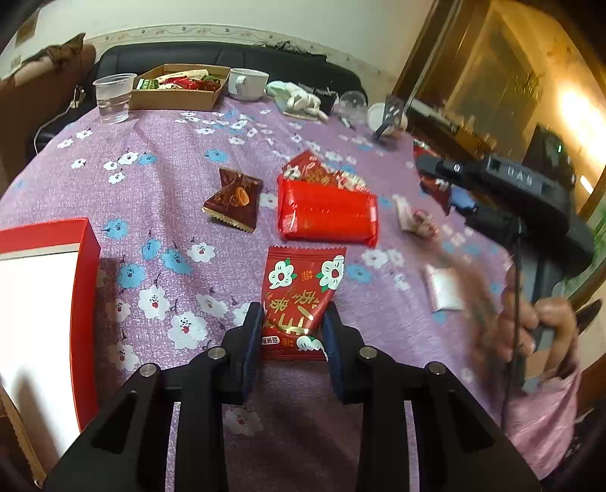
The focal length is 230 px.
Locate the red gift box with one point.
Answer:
(81, 288)

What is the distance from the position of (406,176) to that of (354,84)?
4.499ft

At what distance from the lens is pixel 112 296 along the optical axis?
0.116 meters

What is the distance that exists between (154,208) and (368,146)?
0.417 m

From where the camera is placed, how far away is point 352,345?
0.273ft

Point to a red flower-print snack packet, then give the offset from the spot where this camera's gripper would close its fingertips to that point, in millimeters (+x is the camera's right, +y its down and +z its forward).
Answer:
[299,299], offset (4, -10, -17)

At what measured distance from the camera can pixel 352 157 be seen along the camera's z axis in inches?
14.06

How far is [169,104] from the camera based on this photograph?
30.5 cm

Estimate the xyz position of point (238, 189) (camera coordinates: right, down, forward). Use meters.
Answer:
(-0.045, -0.051, 0.193)

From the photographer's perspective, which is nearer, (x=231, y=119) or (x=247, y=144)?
(x=247, y=144)

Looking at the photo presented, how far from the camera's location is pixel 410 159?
475 mm

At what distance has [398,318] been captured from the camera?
174 mm

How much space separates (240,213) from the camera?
187 millimetres

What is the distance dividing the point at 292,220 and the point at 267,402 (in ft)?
0.444

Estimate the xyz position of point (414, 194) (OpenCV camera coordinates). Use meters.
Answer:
(0.208, -0.092, 0.350)

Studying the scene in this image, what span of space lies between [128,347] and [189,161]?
0.643 feet

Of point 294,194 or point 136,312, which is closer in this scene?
point 136,312

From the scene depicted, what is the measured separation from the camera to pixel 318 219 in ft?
0.644

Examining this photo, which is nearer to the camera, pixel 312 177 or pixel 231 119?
pixel 312 177
